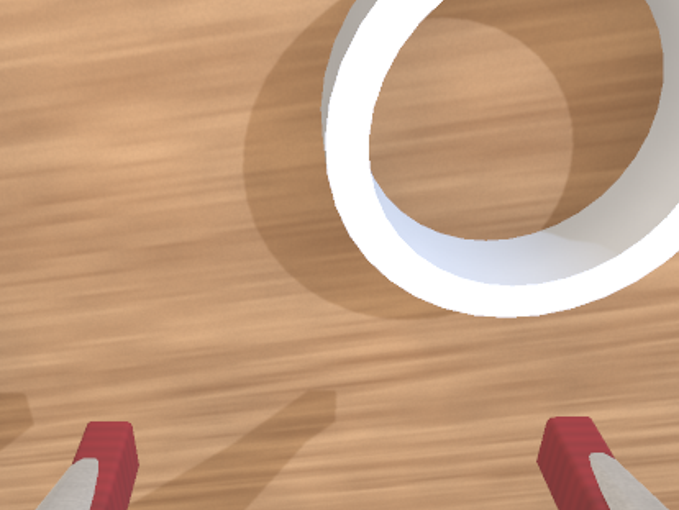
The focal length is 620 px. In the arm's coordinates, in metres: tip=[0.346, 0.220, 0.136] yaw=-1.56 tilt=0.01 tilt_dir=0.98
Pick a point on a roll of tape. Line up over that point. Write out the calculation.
Roll of tape: pixel (643, 199)
Going straight down, the gripper lands at: (325, 294)
Offset right in the image ≈ 0.078 m
Offset up in the image ≈ 0.036 m
Image right, in the arm's axes = (cos(yaw), sin(yaw)) = (cos(-1.56), sin(-1.56)) = (0.011, -1.000)
Image up, in the arm's axes = (-sin(yaw), cos(yaw)) = (1.000, 0.011)
Move = offset right × image right + offset up × image up = 0.078 × (0.011, -1.000) + 0.036 × (1.000, 0.011) = (0.037, -0.078) m
New position = tip + move = (0.346, 0.220) + (0.037, -0.078) = (0.383, 0.142) m
Distance to move = √(0.037² + (-0.078)²) = 0.086 m
Lined up before moving (within 0.02 m)? 0.086 ≥ 0.02, so no
